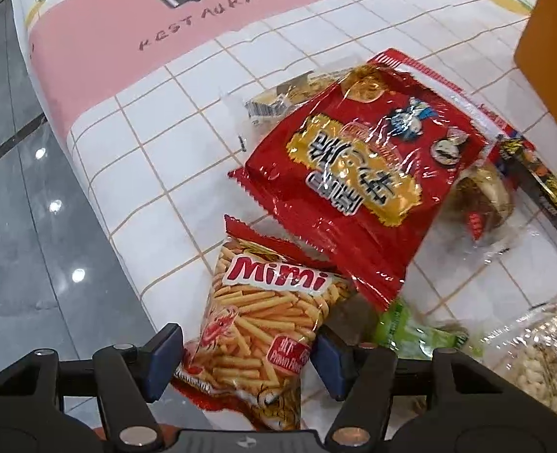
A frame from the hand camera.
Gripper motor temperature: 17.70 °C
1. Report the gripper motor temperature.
17.70 °C
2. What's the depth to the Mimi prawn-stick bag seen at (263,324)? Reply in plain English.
The estimated depth of the Mimi prawn-stick bag seen at (263,324) from the camera is 14.0 cm.
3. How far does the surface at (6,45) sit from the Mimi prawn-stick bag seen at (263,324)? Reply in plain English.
Going straight from the Mimi prawn-stick bag seen at (263,324) to the surface at (6,45) covers 174.0 cm.
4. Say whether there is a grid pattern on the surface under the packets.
Yes, the surface has a grid of thin lines.
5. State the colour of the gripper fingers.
The gripper fingers are black.
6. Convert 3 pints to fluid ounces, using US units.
3 US pints is 48 US fluid ounces.
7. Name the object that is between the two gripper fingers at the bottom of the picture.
A snack bag with stick-shaped pieces pictured on it
